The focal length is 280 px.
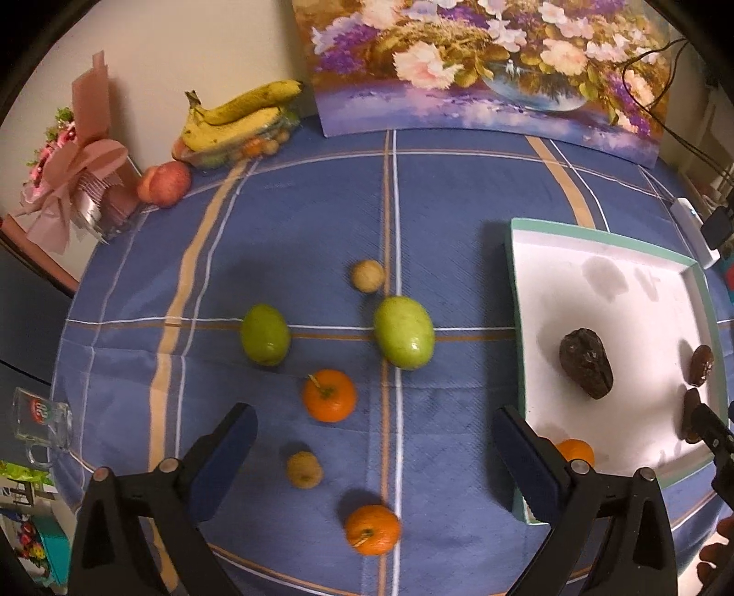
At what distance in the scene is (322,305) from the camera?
230mm

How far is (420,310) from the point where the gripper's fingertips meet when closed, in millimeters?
76

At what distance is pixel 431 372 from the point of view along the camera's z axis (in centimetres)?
19.7

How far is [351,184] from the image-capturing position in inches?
11.09

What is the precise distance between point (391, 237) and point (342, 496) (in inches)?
8.50

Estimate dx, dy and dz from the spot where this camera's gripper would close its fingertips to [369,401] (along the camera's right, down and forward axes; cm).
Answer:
(-0.1, 2.2, 6.4)

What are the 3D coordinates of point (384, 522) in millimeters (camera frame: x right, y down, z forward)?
(8, 123, 141)

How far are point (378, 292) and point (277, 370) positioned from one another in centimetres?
10.3

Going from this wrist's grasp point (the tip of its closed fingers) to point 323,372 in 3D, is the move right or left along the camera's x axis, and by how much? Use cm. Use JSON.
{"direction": "left", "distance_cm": 3.2}

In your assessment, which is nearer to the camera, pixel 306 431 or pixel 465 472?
pixel 465 472

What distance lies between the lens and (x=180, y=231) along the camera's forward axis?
30.8 centimetres

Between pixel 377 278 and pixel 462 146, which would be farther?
pixel 462 146

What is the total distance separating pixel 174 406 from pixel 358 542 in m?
0.203

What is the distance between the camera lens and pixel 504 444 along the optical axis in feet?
0.299

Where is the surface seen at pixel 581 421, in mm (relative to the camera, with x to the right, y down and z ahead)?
(161, 76, 160)

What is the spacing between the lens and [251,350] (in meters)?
0.195

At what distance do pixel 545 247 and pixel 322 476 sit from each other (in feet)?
0.878

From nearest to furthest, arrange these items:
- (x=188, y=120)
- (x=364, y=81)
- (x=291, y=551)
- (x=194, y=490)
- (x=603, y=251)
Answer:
(x=194, y=490)
(x=291, y=551)
(x=603, y=251)
(x=364, y=81)
(x=188, y=120)

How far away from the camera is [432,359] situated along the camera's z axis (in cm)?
20.1

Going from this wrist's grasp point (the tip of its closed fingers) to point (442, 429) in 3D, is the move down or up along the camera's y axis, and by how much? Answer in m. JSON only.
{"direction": "down", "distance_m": 0.040}

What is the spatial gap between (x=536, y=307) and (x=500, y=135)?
273 mm

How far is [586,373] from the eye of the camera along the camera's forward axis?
0.496 feet

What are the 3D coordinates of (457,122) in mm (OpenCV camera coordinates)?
(120, -277, 304)

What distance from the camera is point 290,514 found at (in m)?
0.166

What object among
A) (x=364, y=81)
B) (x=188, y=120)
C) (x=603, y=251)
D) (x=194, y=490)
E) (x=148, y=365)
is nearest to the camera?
(x=194, y=490)

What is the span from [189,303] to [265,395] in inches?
5.59

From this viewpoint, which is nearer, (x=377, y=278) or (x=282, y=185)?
(x=377, y=278)
